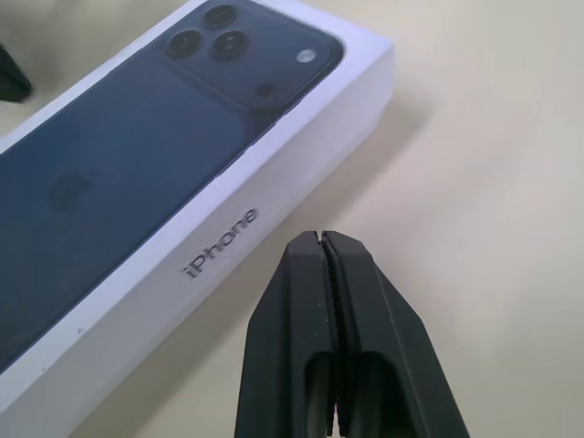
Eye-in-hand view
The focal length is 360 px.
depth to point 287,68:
11.1 centimeters
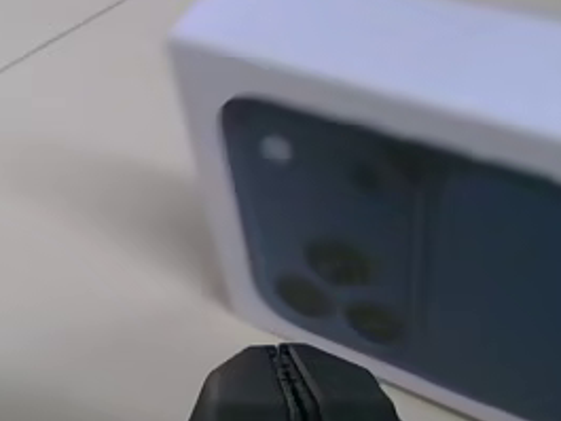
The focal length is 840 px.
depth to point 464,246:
15.7 centimeters
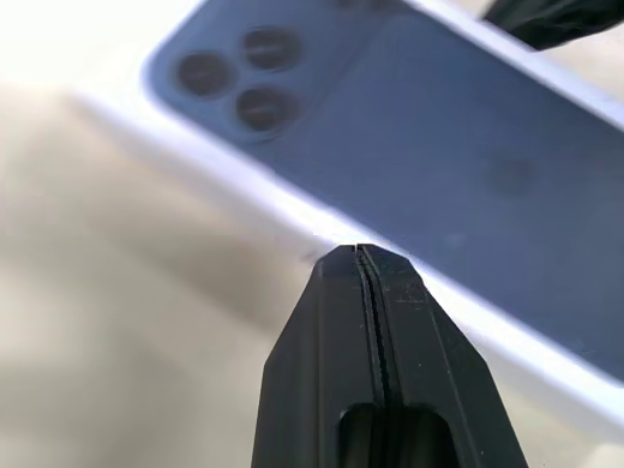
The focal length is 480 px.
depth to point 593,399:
10.0 centimeters
